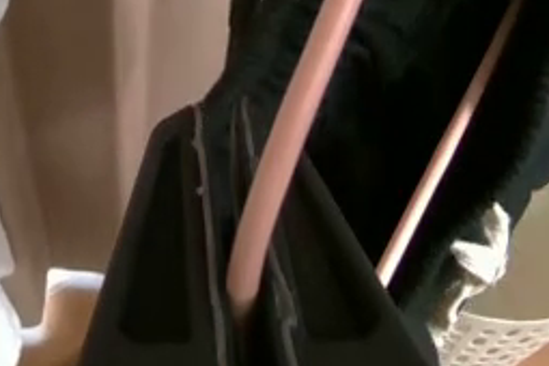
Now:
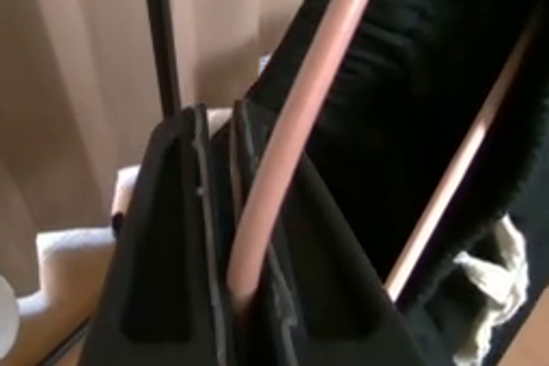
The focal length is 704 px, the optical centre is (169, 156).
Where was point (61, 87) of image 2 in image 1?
[114, 139]
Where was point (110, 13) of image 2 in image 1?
[176, 79]
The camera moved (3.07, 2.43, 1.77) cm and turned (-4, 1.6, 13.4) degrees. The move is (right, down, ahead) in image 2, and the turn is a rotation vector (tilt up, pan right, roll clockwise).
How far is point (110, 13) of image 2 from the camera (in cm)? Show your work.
In image 1: (176, 79)
Lens distortion: small
Corrected for the turn = (176, 79) rotated by (4, -1.6, -13.4) degrees = (132, 32)
Shift in x = 132 - 110 = 22 px
Pixels from centre = 132 - 169 = -37 px
Depth = (focal length * move right - pixels from centre * move ahead) / shift = (704 * 3.07 - (-37) * 1.77) / 22 = (2161.28 - (-65.49)) / 22 = 2226.77 / 22 = 101.2 cm
